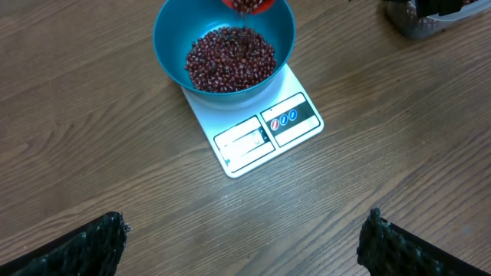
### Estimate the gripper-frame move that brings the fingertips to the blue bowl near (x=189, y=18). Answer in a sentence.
7.7 cm to the left, 7.1 cm up and 30.5 cm forward to get there.

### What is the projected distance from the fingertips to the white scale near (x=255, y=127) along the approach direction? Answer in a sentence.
I'd say 24.5 cm.

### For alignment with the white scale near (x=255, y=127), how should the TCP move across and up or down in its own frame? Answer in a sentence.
The sideways and vertical offset from the gripper's axis to the white scale near (x=255, y=127) is 1.2 cm to the right and 6.6 cm down.

